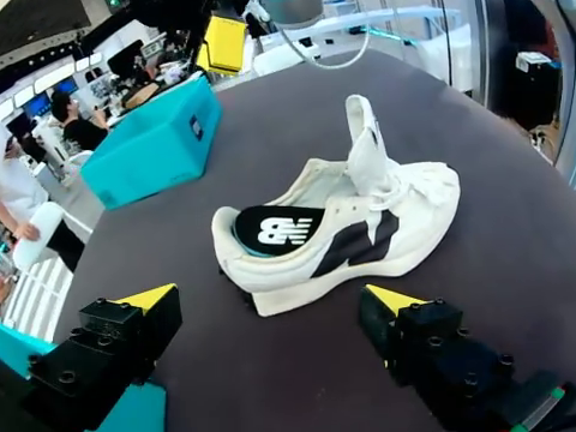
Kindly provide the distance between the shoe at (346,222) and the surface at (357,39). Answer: 553.0cm
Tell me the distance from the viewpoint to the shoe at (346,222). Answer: 21.0cm
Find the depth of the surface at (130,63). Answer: 418.7cm
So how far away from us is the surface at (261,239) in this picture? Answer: 22.9cm
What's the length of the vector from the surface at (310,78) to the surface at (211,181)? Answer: 51.6cm
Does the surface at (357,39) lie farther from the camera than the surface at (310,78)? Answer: Yes
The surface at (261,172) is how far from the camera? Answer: 45.6cm
